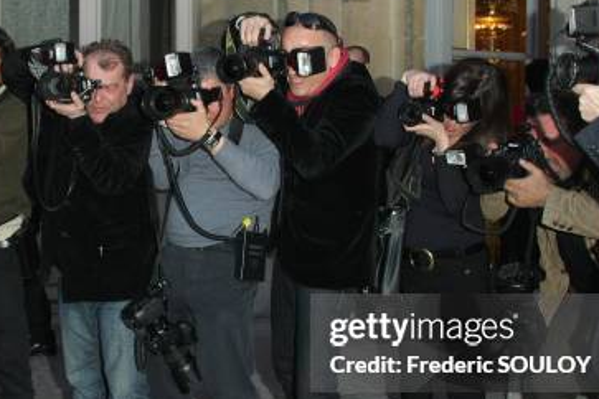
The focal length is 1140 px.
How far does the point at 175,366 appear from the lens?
392 centimetres

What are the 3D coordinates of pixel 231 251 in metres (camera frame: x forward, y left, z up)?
(3.94, 0.23, -0.18)

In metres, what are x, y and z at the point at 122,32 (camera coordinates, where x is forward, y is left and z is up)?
(7.95, 1.23, 1.17)

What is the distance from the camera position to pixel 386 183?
4219 mm

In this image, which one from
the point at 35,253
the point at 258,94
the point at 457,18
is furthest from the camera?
the point at 457,18

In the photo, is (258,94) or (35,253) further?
(35,253)

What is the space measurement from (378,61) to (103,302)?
14.7 feet

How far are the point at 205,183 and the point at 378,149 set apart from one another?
2.11 feet

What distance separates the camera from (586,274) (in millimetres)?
4075

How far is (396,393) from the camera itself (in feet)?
19.2

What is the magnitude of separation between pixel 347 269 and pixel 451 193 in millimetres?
469

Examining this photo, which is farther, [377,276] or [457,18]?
[457,18]

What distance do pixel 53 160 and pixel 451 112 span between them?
55.1 inches

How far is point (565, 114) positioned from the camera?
397 cm

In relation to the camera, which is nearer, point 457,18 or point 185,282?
point 185,282

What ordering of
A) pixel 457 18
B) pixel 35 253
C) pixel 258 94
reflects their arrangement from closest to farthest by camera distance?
1. pixel 258 94
2. pixel 35 253
3. pixel 457 18

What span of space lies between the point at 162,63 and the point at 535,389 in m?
1.80

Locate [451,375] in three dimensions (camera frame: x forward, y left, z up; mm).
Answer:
(4248, -560, -650)

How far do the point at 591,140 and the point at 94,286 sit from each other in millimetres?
1982

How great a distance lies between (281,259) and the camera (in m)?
4.04

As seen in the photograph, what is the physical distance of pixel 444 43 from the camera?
867cm

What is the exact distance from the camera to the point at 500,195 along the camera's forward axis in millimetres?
4140

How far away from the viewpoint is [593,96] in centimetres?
275
